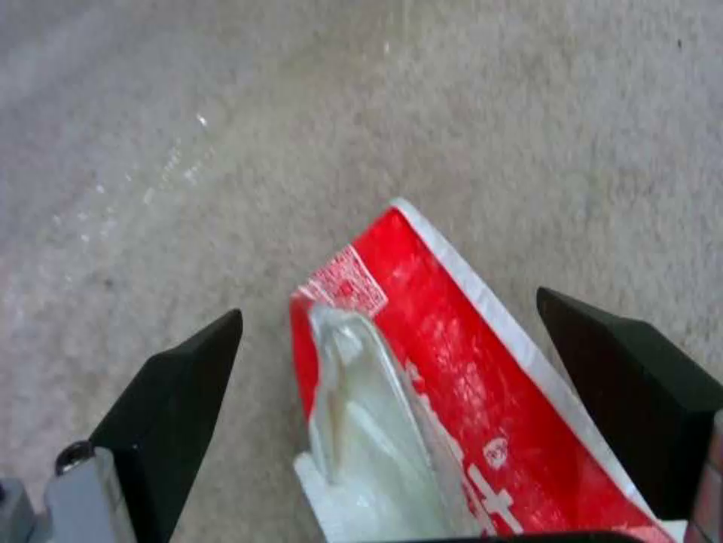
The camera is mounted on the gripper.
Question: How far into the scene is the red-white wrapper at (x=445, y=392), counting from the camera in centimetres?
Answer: 14.2 centimetres

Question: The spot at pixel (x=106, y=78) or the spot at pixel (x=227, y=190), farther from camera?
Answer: the spot at pixel (x=106, y=78)

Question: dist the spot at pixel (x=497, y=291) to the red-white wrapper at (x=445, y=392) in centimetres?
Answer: 4.2 centimetres

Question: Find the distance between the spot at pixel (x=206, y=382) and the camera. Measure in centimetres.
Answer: 10.0 centimetres

